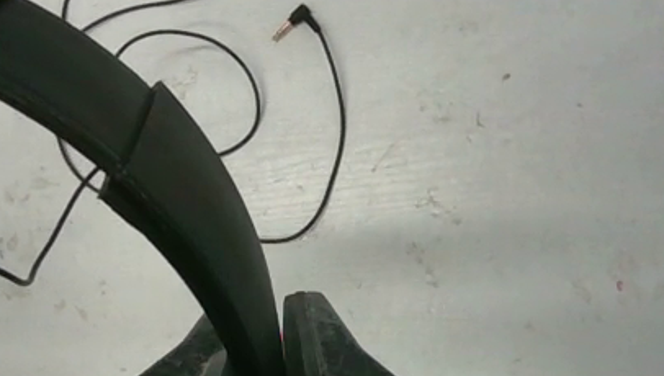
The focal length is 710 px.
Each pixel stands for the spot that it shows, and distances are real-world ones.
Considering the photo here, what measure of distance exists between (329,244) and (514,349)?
12.0 cm

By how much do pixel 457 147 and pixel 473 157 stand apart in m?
0.011

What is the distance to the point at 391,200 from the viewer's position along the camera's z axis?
0.421m

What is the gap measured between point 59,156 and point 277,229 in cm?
15.9

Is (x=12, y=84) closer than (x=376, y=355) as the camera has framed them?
Yes

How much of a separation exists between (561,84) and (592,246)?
0.092m

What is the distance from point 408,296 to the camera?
415 mm

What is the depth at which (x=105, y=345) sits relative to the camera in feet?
1.471

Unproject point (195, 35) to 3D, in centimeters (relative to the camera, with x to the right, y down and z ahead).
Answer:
(-8.7, -9.7, 44.9)

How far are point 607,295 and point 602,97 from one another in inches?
4.28

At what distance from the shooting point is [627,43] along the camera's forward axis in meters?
0.403

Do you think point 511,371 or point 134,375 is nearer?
point 511,371

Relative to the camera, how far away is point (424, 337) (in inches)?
16.22

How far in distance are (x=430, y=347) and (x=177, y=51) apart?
0.792ft

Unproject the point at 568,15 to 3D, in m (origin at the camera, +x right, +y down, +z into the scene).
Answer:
(0.132, -0.096, 0.410)

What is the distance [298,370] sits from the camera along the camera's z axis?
0.098 metres

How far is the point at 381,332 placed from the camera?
1.366 ft

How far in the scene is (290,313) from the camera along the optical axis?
121 mm

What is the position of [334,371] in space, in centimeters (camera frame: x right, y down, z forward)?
(0.0, 2.4, 9.3)

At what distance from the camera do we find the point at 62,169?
46.3 centimetres

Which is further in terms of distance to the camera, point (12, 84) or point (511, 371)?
point (511, 371)

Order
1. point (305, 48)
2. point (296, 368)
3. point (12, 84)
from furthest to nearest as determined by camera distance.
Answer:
point (305, 48)
point (296, 368)
point (12, 84)

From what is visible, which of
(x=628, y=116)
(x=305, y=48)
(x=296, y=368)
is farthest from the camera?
(x=305, y=48)
